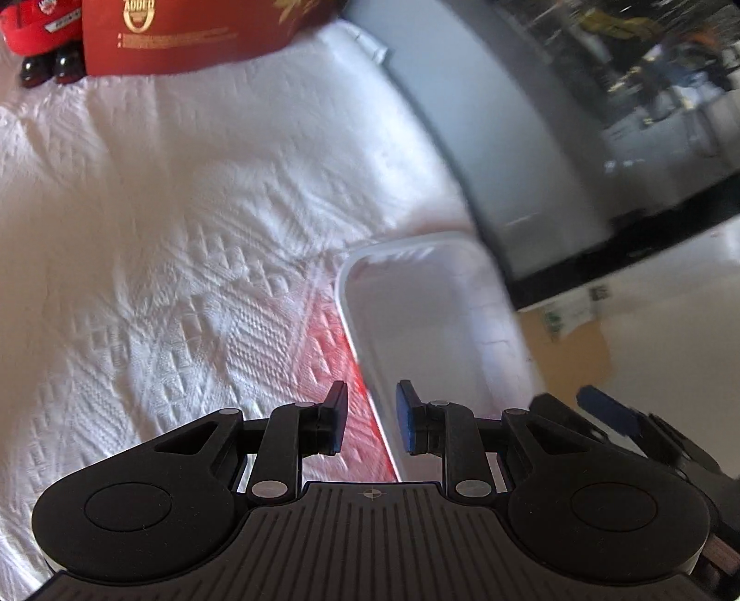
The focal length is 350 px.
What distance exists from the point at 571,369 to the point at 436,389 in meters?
0.165

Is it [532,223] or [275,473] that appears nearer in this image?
[275,473]

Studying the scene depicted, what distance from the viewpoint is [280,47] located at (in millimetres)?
235

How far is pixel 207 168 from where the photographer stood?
0.622 feet

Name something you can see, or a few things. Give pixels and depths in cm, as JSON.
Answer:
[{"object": "white cloth", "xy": [162, 258], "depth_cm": 16.8}, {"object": "white tray", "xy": [430, 323], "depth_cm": 22.5}]

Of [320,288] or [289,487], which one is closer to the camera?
[289,487]

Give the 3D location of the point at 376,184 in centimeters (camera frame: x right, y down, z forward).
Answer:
(0.5, -8.6, 23.6)

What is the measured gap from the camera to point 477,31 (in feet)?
0.594

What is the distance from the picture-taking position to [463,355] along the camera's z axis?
0.228 m

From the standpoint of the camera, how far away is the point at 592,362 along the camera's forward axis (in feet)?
1.004

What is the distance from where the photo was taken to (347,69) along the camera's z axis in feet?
0.837

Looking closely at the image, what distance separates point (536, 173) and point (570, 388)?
0.202 metres

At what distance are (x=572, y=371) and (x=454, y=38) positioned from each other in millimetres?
308

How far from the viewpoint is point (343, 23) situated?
25.3 centimetres

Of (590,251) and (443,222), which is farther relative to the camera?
(443,222)

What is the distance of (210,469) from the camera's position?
0.062 m

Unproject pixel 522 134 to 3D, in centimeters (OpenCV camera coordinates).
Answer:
(10.0, -11.2, 19.1)

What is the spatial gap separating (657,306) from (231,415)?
42.0cm
